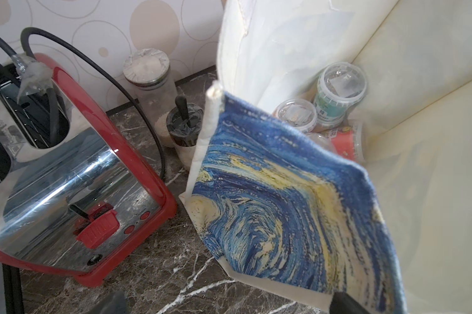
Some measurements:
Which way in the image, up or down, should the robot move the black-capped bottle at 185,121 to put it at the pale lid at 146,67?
up
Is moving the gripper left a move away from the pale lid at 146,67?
no
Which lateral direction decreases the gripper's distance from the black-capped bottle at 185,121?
left
